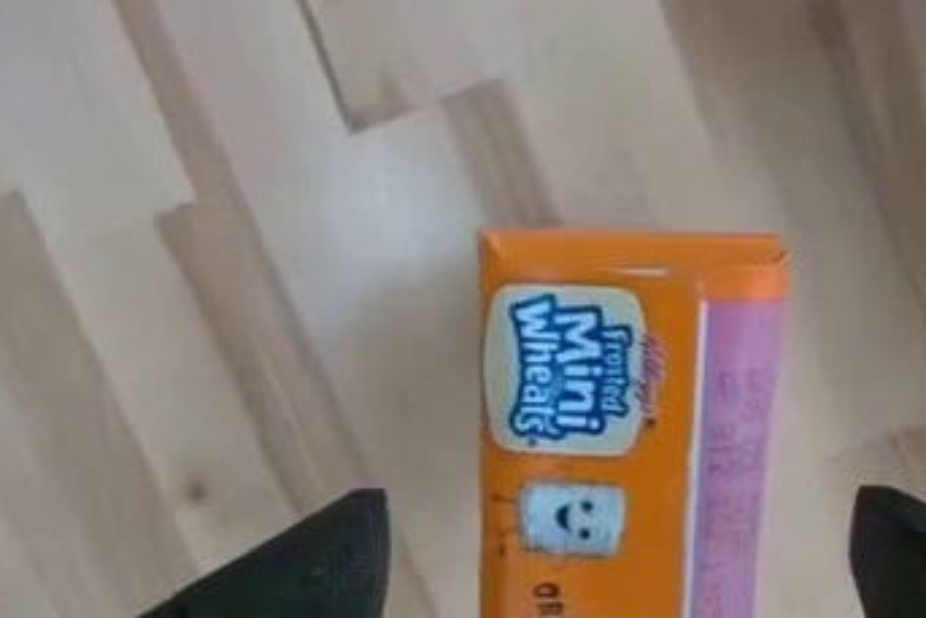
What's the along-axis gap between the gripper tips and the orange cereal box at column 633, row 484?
0.3 in
